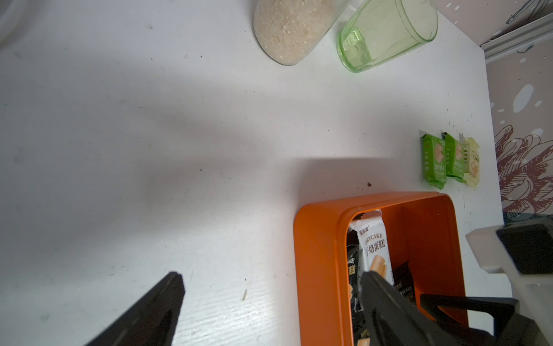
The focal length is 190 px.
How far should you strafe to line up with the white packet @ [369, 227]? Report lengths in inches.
Right 3.6 in.
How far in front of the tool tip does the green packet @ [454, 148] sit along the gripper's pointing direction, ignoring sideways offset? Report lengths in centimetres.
25.8 cm.
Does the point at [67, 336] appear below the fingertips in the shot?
Yes.
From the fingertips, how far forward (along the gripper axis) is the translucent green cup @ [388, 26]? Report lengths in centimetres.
15.7 cm.
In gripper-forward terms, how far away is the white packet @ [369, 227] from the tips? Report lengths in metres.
0.080 m.
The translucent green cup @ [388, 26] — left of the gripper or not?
No.
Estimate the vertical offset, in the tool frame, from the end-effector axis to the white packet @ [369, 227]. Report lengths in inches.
Down 1.7 in.
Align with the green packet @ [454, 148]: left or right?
Right.
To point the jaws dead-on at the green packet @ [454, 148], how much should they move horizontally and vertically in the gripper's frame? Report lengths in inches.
Right 12.6 in / down 1.4 in.
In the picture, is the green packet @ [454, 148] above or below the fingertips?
Above.
